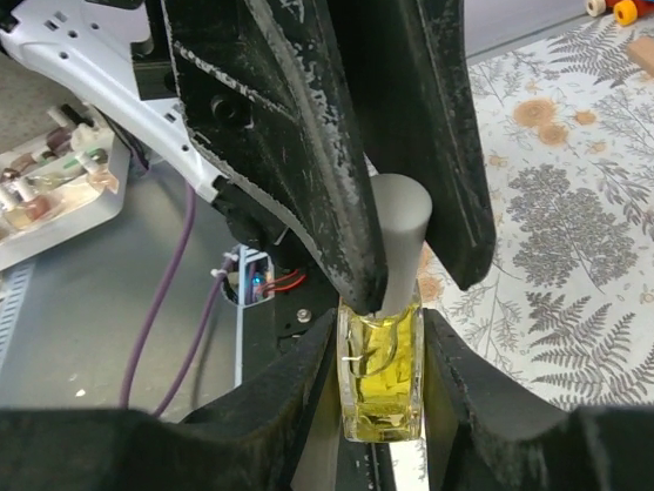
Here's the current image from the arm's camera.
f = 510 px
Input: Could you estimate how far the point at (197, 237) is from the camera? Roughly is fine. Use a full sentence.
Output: In camera coordinates, the point at (197, 237) has a depth of 66cm.
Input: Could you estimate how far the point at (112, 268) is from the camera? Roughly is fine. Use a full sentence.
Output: In camera coordinates, the point at (112, 268) has a depth of 70cm.
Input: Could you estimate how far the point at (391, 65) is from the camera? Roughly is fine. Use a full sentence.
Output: In camera coordinates, the point at (391, 65) has a depth of 10cm.
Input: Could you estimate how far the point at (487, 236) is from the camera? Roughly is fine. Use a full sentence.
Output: In camera coordinates, the point at (487, 236) has a depth of 9cm.
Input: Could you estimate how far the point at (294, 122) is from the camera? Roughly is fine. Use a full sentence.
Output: In camera coordinates, the point at (294, 122) has a depth of 10cm.
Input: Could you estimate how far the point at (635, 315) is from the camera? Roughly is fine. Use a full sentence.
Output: In camera coordinates, the point at (635, 315) has a depth of 39cm.
